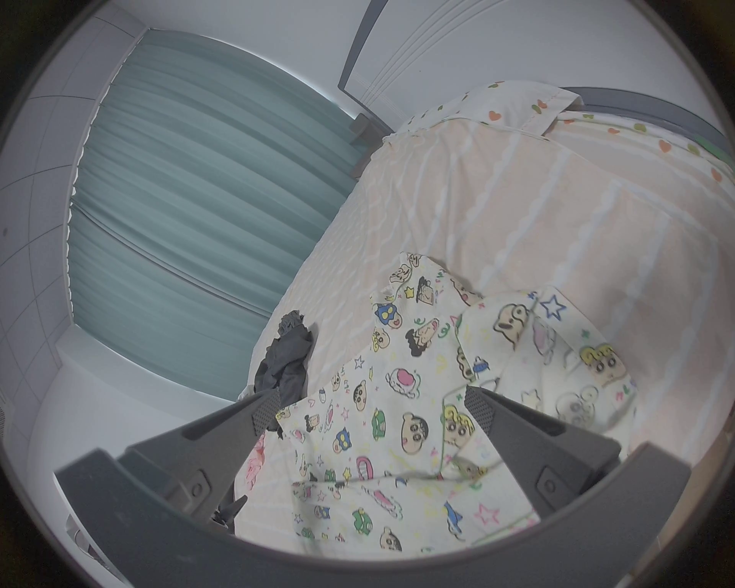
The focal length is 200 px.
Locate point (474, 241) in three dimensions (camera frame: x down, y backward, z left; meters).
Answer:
(-0.076, -0.262, -0.156)

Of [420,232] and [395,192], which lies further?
[395,192]

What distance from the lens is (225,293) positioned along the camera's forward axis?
1479 millimetres

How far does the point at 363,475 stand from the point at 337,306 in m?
0.42

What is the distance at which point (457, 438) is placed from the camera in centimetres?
17.3

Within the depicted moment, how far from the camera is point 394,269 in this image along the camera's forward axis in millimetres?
418

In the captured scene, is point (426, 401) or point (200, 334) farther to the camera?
point (200, 334)

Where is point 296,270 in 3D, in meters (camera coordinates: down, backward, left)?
(-0.198, -1.595, 0.589)

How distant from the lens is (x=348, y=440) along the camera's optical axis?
1.012 feet

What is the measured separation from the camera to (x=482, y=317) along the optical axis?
19.6cm

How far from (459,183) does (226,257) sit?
5.470ft

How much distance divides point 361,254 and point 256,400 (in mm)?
560

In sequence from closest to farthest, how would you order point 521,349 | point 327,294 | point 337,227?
point 521,349 < point 327,294 < point 337,227

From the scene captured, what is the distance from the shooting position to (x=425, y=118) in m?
0.47

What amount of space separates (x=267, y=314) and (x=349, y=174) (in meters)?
1.38

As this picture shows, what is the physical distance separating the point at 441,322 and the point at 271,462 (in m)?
0.70

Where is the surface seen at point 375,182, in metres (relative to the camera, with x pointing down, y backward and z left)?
(-0.358, -0.583, -0.027)

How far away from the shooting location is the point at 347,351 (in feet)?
1.37

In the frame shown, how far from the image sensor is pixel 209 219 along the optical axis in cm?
117.4

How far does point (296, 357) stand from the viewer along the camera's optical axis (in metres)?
0.55

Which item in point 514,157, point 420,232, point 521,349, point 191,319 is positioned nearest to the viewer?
point 521,349

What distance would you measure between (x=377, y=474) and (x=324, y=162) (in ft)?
5.36

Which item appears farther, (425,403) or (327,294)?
(327,294)
